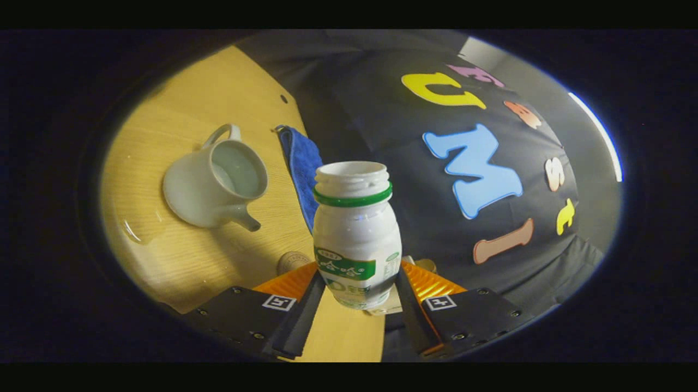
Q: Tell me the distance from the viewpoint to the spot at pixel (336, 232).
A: The camera is 0.090 m from the spot at pixel (336, 232).
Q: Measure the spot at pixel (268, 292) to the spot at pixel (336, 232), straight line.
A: Around 0.065 m.
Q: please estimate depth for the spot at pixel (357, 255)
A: The depth is 0.091 m.
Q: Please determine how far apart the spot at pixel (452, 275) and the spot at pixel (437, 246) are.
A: Just about 0.175 m.
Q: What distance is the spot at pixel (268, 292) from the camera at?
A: Close to 0.083 m.
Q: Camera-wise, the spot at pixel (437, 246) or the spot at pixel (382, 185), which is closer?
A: I'd say the spot at pixel (382, 185).
